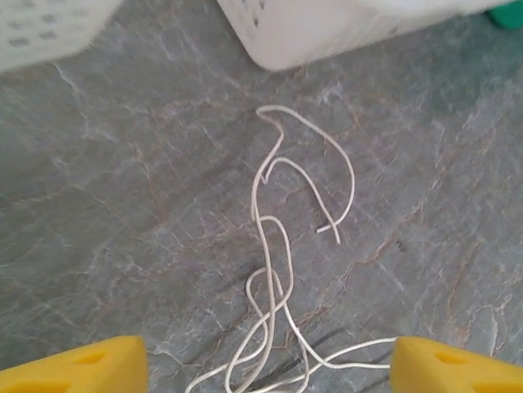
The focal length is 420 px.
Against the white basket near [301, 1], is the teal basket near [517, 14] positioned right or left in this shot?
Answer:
right
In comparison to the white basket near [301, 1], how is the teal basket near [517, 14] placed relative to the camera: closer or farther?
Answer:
farther
